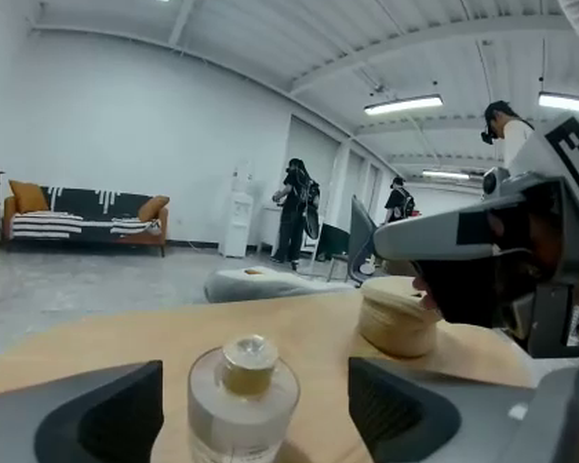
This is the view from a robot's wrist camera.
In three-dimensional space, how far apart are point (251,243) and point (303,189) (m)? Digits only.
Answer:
1.303
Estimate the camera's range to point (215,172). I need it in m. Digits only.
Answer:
2.963
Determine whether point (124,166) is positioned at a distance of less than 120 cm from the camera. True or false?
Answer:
false
